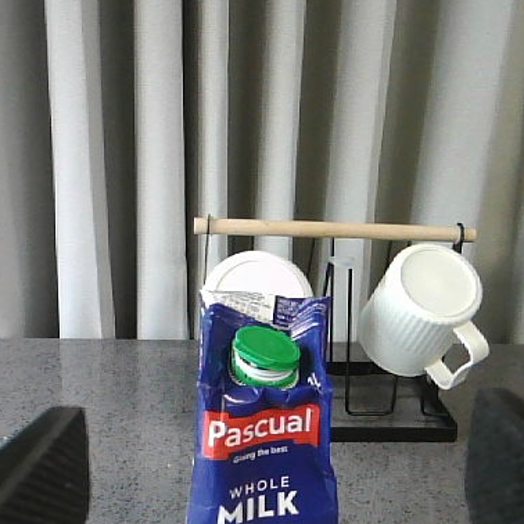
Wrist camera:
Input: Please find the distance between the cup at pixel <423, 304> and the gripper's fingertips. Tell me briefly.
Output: 425 millimeters in a straight line.
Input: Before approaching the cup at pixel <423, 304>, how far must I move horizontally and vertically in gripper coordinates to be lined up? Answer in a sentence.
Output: You'd move 107 millimeters to the right and 136 millimeters down.
